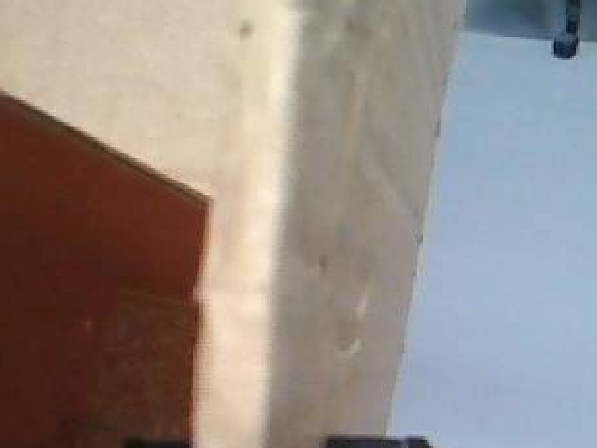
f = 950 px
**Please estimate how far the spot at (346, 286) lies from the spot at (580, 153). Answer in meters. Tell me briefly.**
Roughly 1.177 meters in a straight line.

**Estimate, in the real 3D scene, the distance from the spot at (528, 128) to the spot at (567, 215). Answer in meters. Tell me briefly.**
I get 0.224 meters.

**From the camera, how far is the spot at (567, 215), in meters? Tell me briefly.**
Looks like 1.145 meters.

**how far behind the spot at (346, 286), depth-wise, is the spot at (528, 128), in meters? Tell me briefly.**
My estimate is 1.197 meters.

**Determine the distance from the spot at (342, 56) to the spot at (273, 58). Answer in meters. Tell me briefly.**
0.020 meters

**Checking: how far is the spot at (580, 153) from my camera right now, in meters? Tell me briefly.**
Approximately 1.254 meters.

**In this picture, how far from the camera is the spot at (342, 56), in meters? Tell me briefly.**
I'd say 0.118 meters.

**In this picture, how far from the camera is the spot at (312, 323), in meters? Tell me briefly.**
It's about 0.114 meters away.

